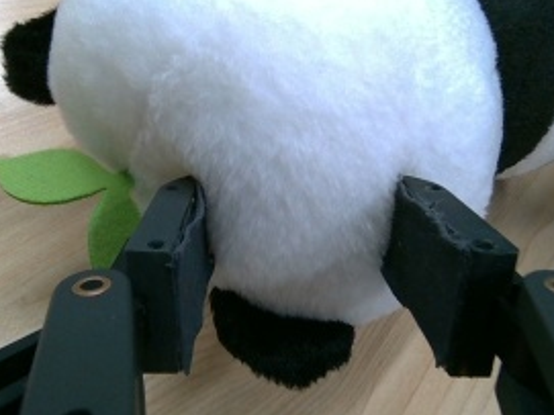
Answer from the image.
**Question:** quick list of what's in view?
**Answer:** panda plush, green felt leaves, black gripper fingers, wood-grain surface

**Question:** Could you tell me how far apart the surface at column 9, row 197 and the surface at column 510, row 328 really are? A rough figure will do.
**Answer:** 0.16 m

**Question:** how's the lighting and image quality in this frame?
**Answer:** The lighting is bright enough to see everything clearly, though the image is a little soft and low-res.

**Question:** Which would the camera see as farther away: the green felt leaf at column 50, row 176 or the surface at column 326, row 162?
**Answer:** the green felt leaf at column 50, row 176

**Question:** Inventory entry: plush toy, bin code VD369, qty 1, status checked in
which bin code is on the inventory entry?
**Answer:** The bin code on the entry is VD369.

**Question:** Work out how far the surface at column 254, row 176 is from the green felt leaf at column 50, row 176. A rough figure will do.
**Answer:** 0.11 m

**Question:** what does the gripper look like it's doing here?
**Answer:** It looks like it's grasping a plush toy resting on a wooden surface.

